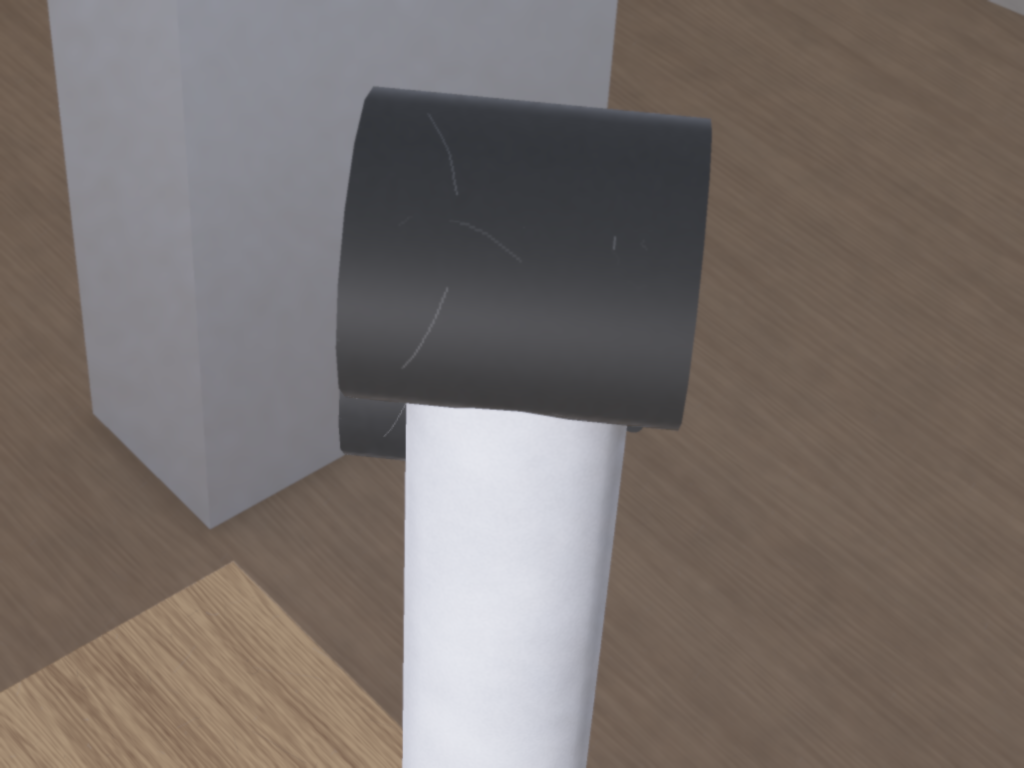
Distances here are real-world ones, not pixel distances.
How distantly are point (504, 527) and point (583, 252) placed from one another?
0.083m

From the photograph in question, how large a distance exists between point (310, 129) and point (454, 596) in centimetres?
179.9

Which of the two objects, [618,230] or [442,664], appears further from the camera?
[442,664]

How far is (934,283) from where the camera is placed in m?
2.927

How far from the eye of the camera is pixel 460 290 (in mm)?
438

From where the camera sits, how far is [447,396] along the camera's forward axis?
0.457 metres

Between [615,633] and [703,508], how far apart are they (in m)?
0.222

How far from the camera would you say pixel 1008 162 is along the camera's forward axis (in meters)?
3.124

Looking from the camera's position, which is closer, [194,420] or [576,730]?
[576,730]

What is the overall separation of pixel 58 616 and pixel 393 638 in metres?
0.365

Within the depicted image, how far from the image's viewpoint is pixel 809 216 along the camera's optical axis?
301.5 centimetres

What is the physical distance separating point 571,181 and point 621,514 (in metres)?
2.171

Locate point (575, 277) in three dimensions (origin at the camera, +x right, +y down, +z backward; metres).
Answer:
(0.012, -0.021, -0.437)

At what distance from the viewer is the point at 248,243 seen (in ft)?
7.595

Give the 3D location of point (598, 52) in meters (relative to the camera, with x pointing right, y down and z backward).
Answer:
(0.098, -0.374, -2.536)

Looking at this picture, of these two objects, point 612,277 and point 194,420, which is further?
point 194,420

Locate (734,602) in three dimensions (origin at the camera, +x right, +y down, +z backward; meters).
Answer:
(0.248, 0.244, -2.509)

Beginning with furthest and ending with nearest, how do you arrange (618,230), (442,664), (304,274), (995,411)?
(995,411), (304,274), (442,664), (618,230)

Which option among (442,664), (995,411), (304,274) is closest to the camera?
(442,664)

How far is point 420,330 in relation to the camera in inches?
17.42

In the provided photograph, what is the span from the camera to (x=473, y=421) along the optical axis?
0.472 m

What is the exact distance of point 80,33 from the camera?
2246mm

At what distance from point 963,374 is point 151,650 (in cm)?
169.3
